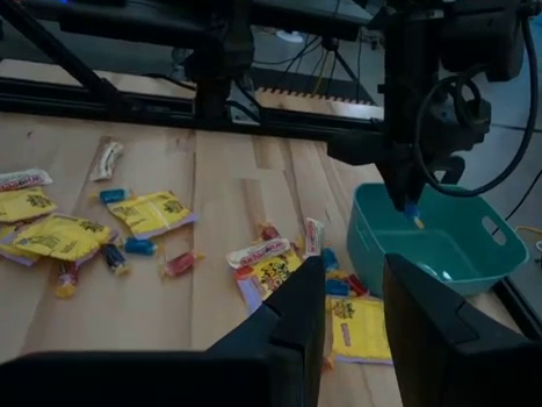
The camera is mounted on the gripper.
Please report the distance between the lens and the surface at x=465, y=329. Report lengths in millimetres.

60mm.

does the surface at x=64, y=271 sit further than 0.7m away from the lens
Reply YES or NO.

NO.

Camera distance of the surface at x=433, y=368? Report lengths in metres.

0.065m.

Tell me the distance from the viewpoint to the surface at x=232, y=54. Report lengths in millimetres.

572mm.

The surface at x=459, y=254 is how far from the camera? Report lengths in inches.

20.2in.

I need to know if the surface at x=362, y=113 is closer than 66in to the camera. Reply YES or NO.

YES.

